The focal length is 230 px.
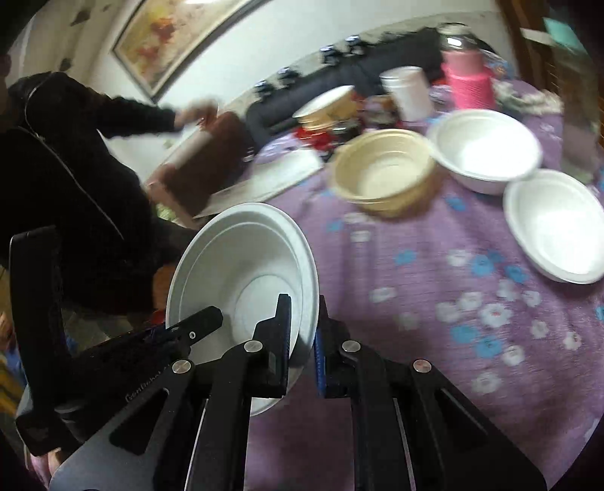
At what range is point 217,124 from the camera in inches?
59.52

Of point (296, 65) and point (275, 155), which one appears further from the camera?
point (296, 65)

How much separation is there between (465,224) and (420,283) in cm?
8.8

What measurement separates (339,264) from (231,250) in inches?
5.38

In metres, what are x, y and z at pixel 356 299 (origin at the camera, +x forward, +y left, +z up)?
(0.228, -0.058, -0.053)

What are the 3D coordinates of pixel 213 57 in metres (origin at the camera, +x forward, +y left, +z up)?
(1.292, 0.681, 1.502)

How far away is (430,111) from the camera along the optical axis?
1.185 ft

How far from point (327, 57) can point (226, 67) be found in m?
0.82

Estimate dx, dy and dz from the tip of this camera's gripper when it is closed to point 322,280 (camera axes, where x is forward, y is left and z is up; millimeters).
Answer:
(137, -26, -2)

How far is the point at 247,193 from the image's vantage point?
21.02 inches

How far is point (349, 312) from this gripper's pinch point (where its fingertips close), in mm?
109

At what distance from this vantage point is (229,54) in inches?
49.95

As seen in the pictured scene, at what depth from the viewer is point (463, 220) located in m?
0.21

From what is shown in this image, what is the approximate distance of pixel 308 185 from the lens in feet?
1.38

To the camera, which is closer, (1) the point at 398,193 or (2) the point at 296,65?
(1) the point at 398,193

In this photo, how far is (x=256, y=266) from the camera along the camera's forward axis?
17.7 centimetres

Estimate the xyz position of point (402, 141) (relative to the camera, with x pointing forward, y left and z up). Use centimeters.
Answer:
(28.6, -14.7, 15.2)

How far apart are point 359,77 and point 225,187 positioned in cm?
110.3

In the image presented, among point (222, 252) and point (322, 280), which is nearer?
point (222, 252)

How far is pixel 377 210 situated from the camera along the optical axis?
0.29 metres

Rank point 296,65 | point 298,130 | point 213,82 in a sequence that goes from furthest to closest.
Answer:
point 213,82 > point 296,65 > point 298,130

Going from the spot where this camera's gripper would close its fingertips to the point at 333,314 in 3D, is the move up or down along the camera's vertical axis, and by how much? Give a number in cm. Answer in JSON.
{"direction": "down", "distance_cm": 3.3}

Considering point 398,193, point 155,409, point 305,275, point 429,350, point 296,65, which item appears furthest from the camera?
point 296,65

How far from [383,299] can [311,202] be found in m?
0.22

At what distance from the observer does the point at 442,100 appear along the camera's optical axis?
1.261ft

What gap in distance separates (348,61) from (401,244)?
140.0cm

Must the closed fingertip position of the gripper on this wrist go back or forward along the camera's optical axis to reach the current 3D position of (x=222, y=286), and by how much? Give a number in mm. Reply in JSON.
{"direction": "forward", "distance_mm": 52}
